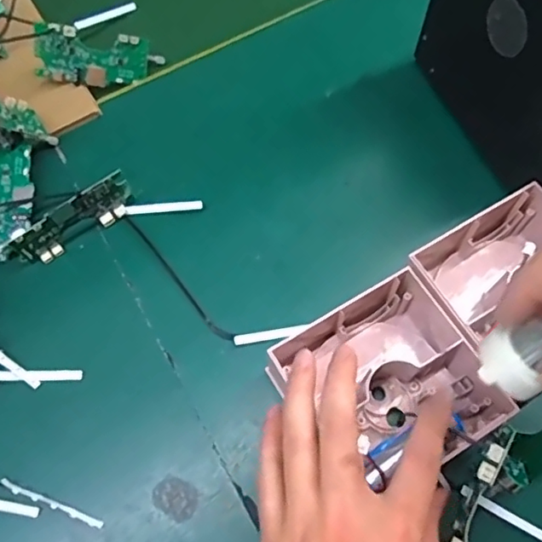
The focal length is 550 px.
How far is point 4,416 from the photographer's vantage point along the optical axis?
34.0cm

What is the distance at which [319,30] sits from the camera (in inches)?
17.84

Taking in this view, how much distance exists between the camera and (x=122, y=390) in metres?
0.352

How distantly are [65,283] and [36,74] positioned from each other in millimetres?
174

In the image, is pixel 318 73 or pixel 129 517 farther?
pixel 318 73

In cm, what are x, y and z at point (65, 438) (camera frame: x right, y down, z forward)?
(-12.5, 10.2, 33.8)

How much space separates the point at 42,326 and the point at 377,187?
0.255 metres

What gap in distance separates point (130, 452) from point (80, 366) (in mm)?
64

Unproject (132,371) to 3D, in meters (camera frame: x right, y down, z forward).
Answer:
(-0.089, 0.065, 0.356)

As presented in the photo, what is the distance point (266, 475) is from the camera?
277 mm

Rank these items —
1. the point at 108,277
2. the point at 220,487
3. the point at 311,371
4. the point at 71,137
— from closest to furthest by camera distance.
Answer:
the point at 311,371 → the point at 220,487 → the point at 108,277 → the point at 71,137

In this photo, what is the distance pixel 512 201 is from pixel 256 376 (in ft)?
0.640

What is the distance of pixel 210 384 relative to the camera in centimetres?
35.1

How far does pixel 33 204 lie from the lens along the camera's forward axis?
39.3 centimetres

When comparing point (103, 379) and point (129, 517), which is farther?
point (103, 379)

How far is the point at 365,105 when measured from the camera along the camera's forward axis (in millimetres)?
436

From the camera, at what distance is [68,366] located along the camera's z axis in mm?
356

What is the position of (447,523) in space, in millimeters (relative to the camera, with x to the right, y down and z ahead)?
(100, 143, 313)

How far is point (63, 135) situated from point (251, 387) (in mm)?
245

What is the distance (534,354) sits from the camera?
23.6 cm

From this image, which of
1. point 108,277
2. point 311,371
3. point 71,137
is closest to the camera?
point 311,371

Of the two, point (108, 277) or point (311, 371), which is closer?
point (311, 371)

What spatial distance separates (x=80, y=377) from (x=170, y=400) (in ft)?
0.196
